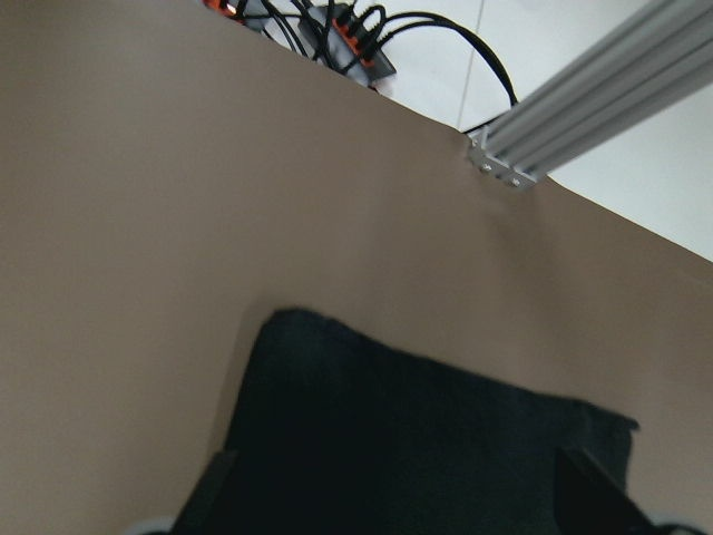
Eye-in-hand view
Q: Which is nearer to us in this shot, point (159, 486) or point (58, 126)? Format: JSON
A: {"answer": "point (159, 486)"}
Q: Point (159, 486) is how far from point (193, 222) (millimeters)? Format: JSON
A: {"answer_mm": 166}
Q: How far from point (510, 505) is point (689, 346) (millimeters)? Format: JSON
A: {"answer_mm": 256}
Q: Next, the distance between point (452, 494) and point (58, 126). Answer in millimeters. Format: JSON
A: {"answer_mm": 360}
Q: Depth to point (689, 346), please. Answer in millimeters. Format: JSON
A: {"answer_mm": 483}
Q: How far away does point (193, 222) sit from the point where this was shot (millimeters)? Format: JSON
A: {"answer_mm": 353}
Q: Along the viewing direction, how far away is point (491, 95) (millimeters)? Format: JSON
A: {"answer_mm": 560}
